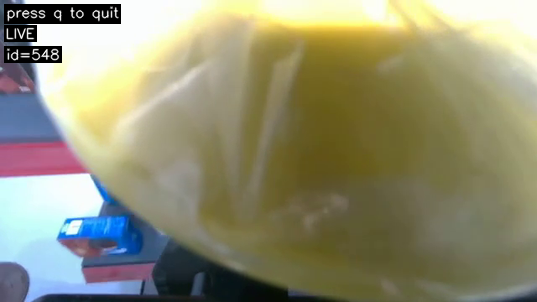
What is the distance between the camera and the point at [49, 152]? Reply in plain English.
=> I'd say 0.300 meters.
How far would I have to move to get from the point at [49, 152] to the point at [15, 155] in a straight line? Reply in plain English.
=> Just about 0.037 meters.
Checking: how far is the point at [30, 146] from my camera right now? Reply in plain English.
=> Its depth is about 0.295 meters.
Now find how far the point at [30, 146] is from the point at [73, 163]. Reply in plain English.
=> It comes to 0.044 meters.
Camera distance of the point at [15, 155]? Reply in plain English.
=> Its depth is about 0.298 meters.
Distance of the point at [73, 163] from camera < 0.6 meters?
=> yes
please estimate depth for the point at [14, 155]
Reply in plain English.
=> Roughly 0.298 meters from the viewpoint.
